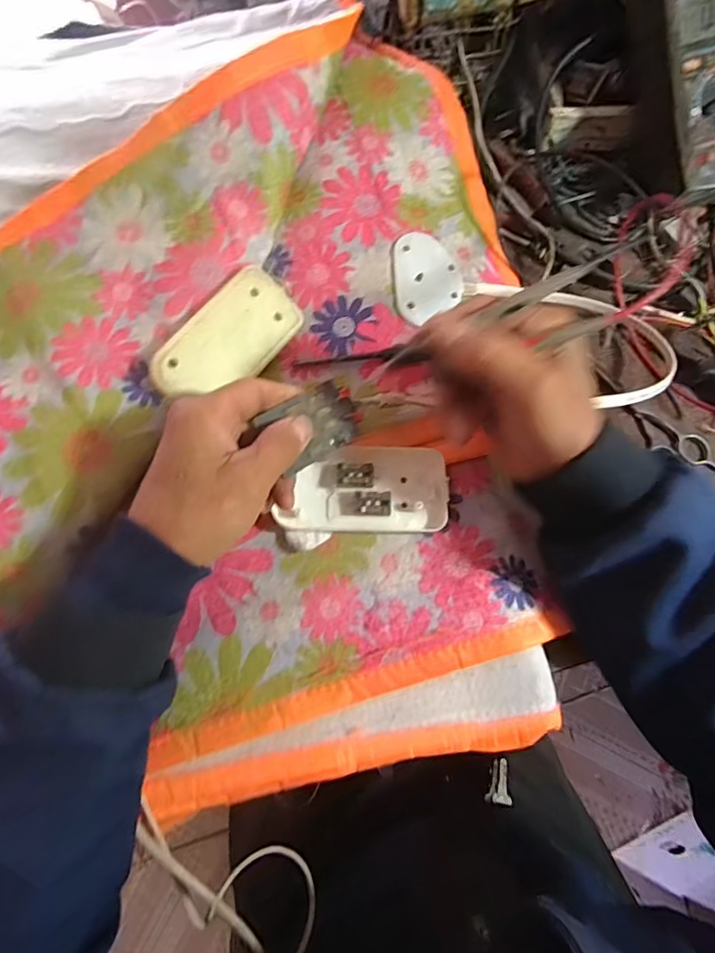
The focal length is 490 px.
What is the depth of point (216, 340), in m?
0.34
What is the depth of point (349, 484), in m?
0.33
